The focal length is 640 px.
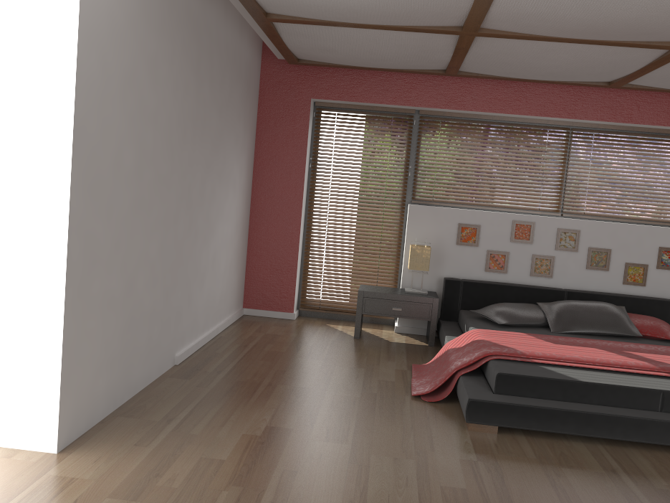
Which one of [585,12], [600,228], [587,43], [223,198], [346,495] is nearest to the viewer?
[346,495]

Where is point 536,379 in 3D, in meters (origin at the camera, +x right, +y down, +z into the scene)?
(1.14, 0.72, 3.59)

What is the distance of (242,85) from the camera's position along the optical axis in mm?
5372

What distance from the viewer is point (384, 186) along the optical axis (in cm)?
619

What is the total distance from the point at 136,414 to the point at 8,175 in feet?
4.51

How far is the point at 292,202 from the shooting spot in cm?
605

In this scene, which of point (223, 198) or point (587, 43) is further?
point (223, 198)

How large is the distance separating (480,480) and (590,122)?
4.07 m

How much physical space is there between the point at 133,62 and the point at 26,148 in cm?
77

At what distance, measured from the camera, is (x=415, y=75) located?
5.84 metres

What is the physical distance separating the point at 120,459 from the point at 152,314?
115 cm

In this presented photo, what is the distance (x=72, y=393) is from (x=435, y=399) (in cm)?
213

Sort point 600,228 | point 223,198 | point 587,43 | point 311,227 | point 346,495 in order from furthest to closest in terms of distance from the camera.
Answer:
1. point 311,227
2. point 600,228
3. point 223,198
4. point 587,43
5. point 346,495

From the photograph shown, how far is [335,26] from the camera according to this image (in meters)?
4.30

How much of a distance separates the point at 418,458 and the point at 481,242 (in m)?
3.09

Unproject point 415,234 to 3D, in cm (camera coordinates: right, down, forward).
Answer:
(75, -16, 586)

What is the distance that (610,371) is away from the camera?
12.7ft

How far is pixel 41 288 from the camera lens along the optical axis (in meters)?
2.75

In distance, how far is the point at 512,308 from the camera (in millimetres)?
5140

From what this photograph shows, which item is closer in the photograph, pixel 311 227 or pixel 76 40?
pixel 76 40

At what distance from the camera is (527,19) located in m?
3.68

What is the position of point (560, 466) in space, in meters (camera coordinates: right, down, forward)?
(1.11, 1.06, 3.12)

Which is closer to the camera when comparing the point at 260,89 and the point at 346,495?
the point at 346,495
